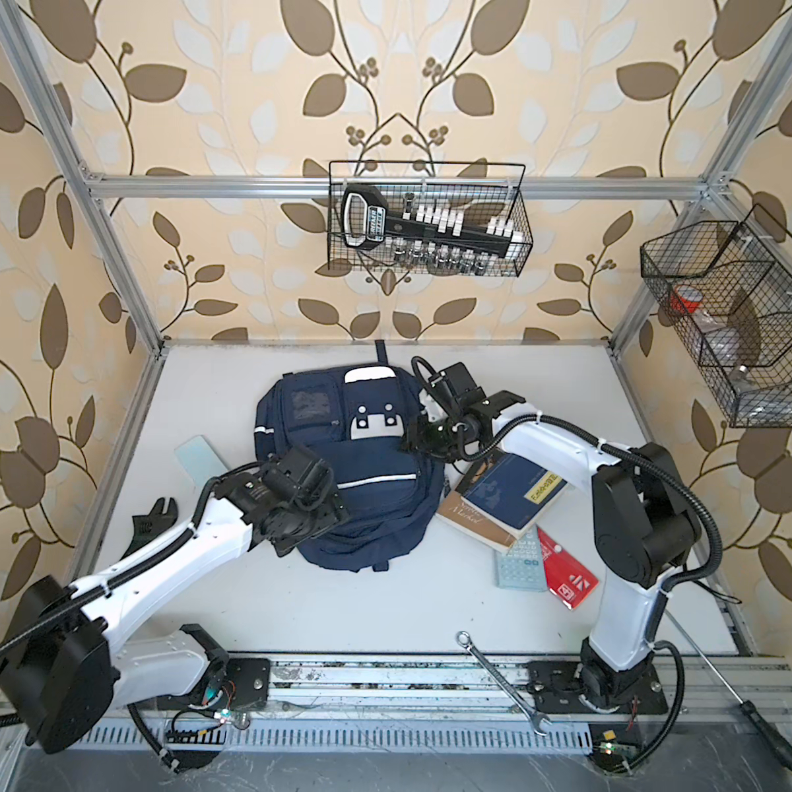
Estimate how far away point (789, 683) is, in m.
0.761
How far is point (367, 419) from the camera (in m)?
1.026
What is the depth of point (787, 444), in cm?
78.3
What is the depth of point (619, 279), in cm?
111.4
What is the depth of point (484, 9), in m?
0.737
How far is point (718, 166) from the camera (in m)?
0.890
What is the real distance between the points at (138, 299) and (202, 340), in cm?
18.1
